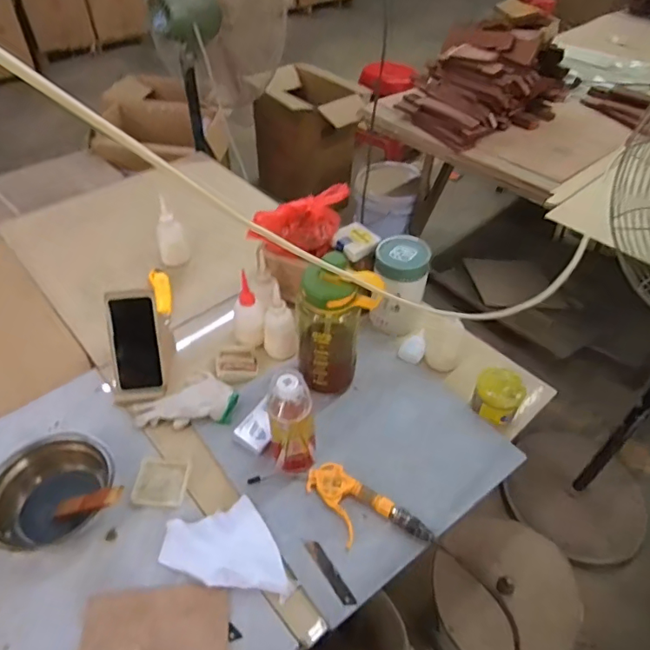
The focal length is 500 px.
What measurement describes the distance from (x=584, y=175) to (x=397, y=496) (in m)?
1.254

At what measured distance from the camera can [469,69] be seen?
66.95 inches

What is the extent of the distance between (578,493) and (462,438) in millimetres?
941

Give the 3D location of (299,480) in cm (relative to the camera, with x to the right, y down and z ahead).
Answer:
(-4.0, 24.2, 77.6)

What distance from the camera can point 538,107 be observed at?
1.866 metres

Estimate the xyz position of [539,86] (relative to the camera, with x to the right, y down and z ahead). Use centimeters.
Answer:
(76.4, -85.0, 177.5)

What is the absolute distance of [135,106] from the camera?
7.574 ft

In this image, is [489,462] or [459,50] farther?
[459,50]

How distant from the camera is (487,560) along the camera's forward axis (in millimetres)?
1169

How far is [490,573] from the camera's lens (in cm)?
115.3

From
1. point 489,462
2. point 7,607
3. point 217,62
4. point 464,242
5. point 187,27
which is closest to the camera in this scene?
point 7,607

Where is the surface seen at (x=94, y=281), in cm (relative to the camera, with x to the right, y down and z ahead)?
(-51.4, -9.7, 110.7)

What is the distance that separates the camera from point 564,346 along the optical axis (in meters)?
1.755

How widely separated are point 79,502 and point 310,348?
40.6cm

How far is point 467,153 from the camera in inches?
66.64

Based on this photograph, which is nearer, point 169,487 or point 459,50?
point 169,487

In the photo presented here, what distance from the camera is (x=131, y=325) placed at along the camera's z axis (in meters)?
0.869

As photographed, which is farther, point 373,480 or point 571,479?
point 571,479

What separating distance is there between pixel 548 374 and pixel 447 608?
45.61 inches

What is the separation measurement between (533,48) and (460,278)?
94.1 cm

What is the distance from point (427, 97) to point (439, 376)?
50.36 inches

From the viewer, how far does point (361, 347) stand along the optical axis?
970 millimetres

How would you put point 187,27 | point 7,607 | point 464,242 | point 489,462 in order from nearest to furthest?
point 7,607 → point 489,462 → point 187,27 → point 464,242
